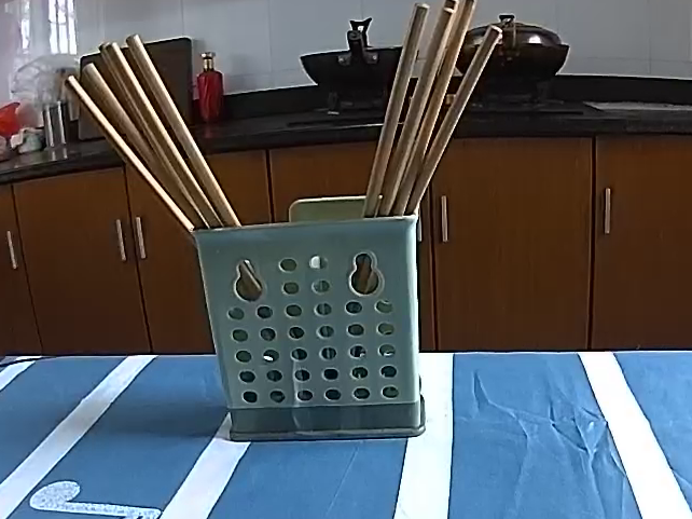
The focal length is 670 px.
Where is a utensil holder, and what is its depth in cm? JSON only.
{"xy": [314, 297], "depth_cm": 38.2}
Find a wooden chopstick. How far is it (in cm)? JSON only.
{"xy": [397, 92], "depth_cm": 31.1}
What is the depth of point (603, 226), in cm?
149.2
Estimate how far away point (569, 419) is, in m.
0.432
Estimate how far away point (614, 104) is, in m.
1.894
